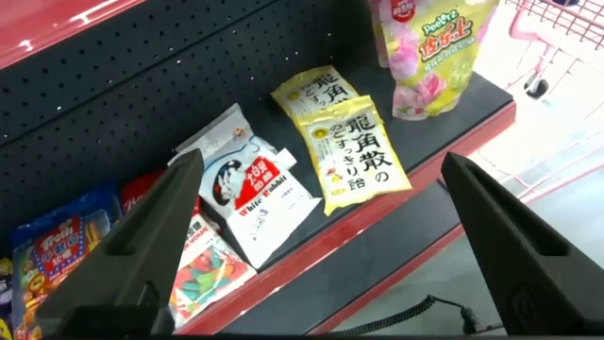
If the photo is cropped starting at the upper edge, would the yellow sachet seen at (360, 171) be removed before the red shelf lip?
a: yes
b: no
a

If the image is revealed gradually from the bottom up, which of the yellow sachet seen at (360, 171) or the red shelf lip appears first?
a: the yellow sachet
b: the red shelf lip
b

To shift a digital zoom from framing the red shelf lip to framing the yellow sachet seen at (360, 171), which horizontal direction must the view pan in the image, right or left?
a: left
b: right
b

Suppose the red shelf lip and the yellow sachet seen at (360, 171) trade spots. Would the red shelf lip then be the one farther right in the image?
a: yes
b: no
a

